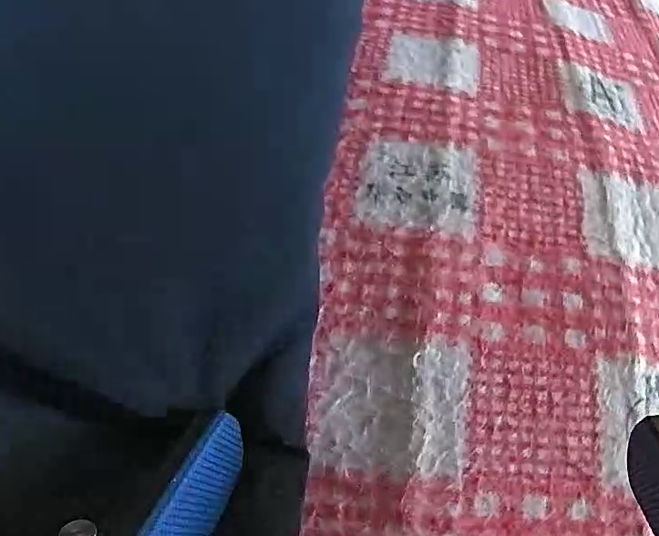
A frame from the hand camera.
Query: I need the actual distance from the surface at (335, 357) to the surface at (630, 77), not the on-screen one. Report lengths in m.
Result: 0.215 m
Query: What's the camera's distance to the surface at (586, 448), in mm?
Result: 139 mm
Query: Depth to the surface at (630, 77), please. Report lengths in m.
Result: 0.246 m
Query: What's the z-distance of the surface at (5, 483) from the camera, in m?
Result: 0.104 m
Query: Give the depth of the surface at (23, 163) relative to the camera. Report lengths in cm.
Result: 13.0 cm
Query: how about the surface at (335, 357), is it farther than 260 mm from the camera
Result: no
